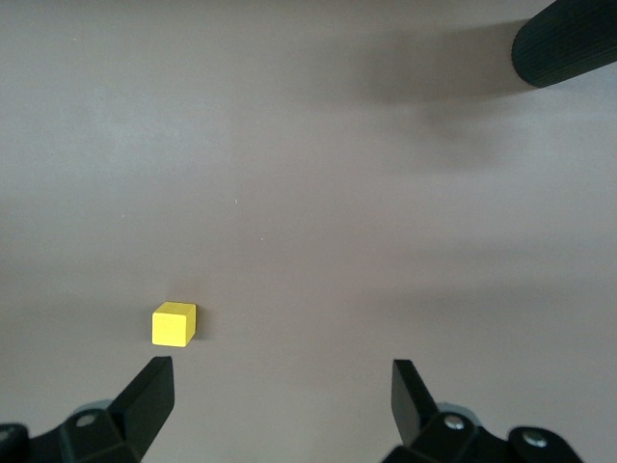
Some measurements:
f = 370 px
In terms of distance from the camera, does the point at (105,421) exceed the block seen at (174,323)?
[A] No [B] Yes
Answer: [A] No
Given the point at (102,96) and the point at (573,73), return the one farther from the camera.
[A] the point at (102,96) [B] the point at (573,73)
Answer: [A] the point at (102,96)
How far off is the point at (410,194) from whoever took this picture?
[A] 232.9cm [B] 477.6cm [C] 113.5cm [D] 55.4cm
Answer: [D] 55.4cm
